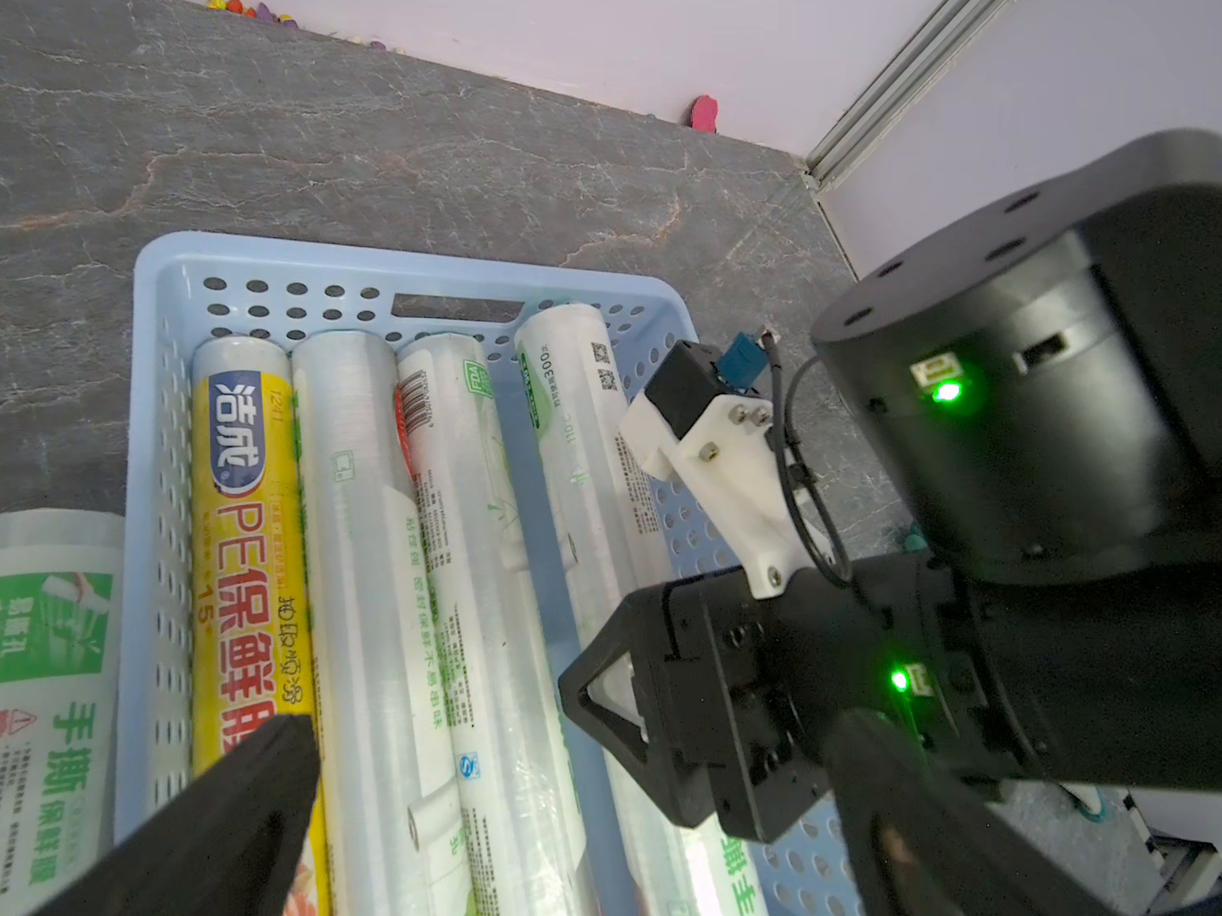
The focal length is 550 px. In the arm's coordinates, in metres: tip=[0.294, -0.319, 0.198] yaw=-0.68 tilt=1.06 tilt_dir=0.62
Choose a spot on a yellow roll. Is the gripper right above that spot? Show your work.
Yellow roll: at (250, 579)
Going straight down, the gripper lands at: (401, 759)
Gap right in the image ≈ -0.064 m
Gap up in the image ≈ 0.055 m
Image right, in the arm's axes = (cos(yaw), sin(yaw)) = (cos(-0.68), sin(-0.68)) = (0.778, -0.629)
Image up, in the arm's axes = (-sin(yaw), cos(yaw)) = (0.629, 0.778)
Move = gap right × image right + gap up × image up = -0.064 × (0.778, -0.629) + 0.055 × (0.629, 0.778) = (-0.015, 0.083) m
Goal = tip + move = (0.294, -0.319) + (-0.015, 0.083) = (0.279, -0.236) m
Length of the move = √((-0.015)² + 0.083²) = 0.084 m
Lined up (within 0.02 m)? 0.084 ≥ 0.02, so no
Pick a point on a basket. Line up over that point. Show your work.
Basket: at (282, 292)
Going straight down, the gripper lands at: (401, 759)
Gap right in the image ≈ -0.078 m
Gap up in the image ≈ 0.162 m
Image right, in the arm's axes = (cos(yaw), sin(yaw)) = (cos(-0.68), sin(-0.68)) = (0.778, -0.629)
Image up, in the arm's axes = (-sin(yaw), cos(yaw)) = (0.629, 0.778)
Move = gap right × image right + gap up × image up = -0.078 × (0.778, -0.629) + 0.162 × (0.629, 0.778) = (0.041, 0.175) m
Goal = tip + move = (0.294, -0.319) + (0.041, 0.175) = (0.335, -0.144) m
Length of the move = √(0.041² + 0.175²) = 0.180 m
Lined up to begin with (within 0.02 m)? 0.180 ≥ 0.02, so no
